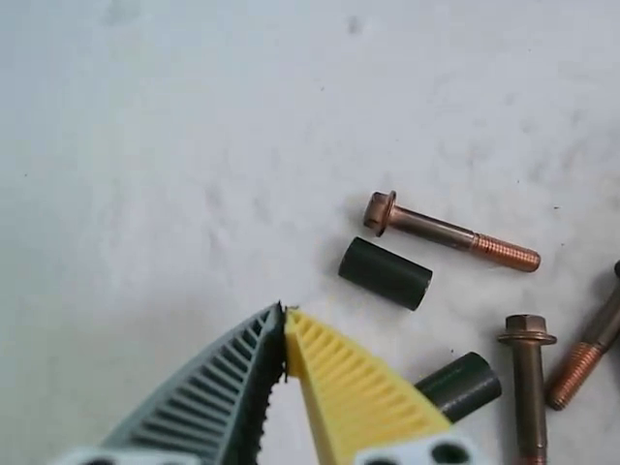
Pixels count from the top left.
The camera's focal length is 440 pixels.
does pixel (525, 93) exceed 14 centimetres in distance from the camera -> yep
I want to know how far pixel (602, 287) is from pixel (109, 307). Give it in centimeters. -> 20.3 centimetres
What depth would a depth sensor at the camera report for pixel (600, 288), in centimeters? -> 17.9 centimetres
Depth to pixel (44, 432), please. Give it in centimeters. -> 16.4 centimetres
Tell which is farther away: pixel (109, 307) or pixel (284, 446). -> pixel (109, 307)
